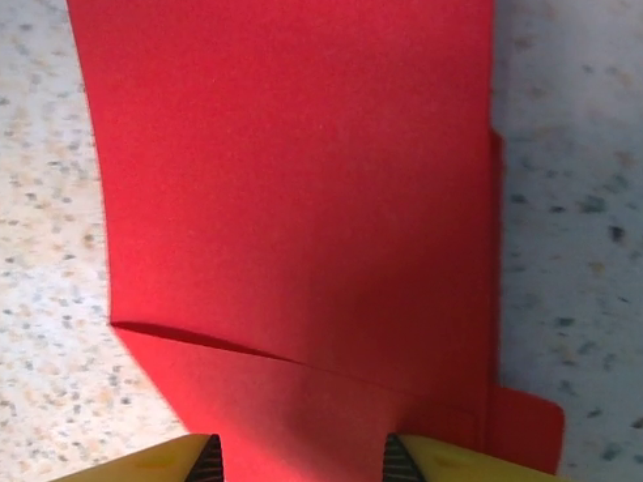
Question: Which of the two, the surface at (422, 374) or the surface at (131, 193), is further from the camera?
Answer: surface at (131, 193)

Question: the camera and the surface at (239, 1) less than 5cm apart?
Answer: no

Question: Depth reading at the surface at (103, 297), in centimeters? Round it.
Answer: 13

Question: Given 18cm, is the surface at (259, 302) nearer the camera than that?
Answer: yes

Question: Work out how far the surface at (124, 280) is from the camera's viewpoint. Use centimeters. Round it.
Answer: 12

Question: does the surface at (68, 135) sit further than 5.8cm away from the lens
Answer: yes

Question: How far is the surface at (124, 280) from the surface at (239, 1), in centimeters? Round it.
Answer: 7

